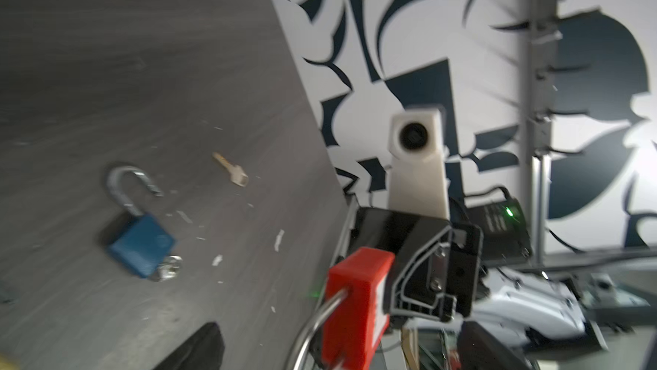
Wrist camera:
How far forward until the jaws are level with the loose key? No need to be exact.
23 centimeters.
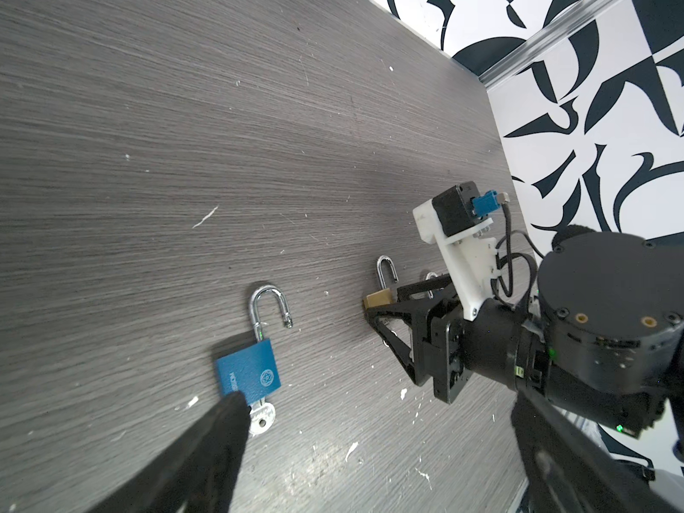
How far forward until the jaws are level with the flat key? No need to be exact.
7 centimeters.
